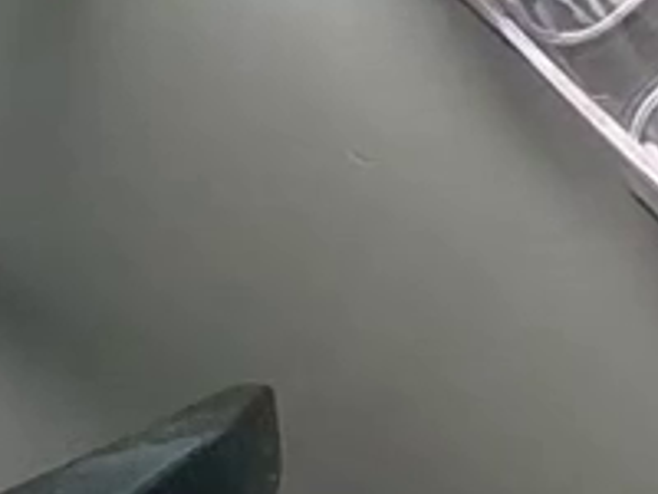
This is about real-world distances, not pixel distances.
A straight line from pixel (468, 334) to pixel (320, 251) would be 6.8 centimeters long.
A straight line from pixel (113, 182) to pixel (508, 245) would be 17.5 centimeters long.
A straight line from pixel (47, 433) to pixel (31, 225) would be 9.4 centimeters long.
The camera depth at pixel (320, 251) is 36.2 centimeters.
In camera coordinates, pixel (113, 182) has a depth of 43.4 centimeters.
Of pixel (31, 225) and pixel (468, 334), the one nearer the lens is pixel (468, 334).
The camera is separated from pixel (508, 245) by 32.3 centimeters.
